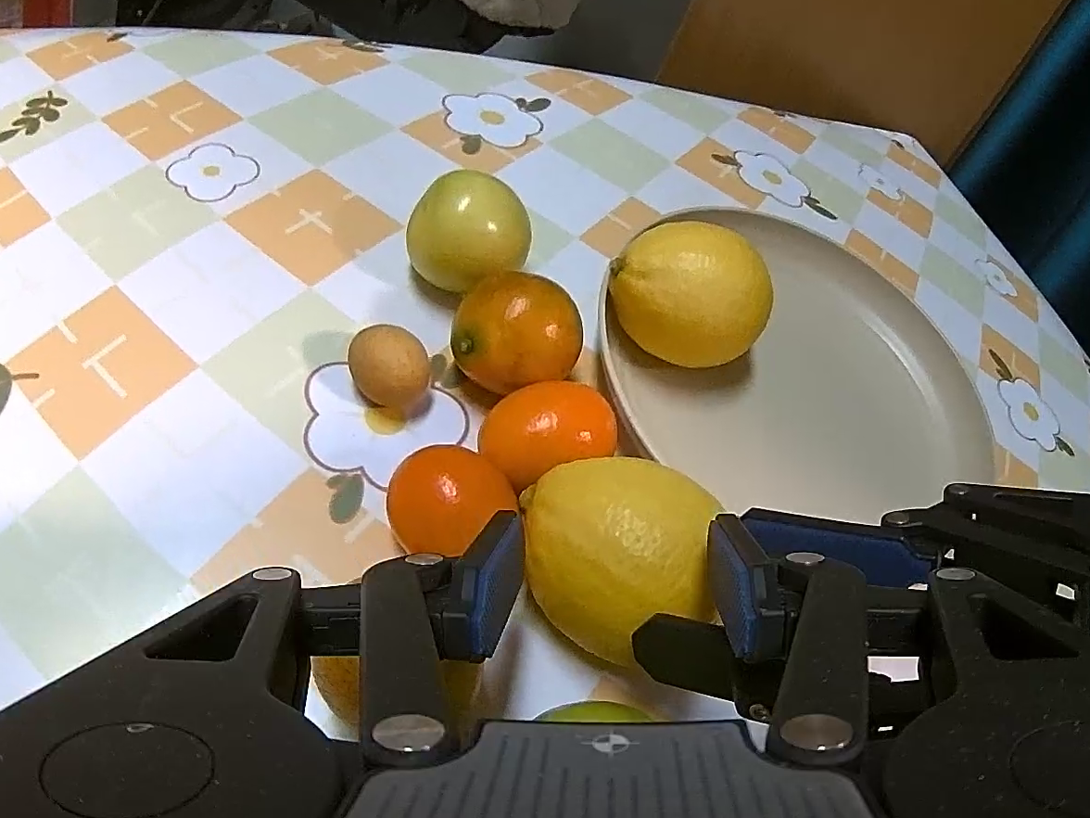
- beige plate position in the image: (859, 406)
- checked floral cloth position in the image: (119, 332)
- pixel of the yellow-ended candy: Not in this picture
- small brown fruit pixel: (387, 366)
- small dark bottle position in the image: Not visible
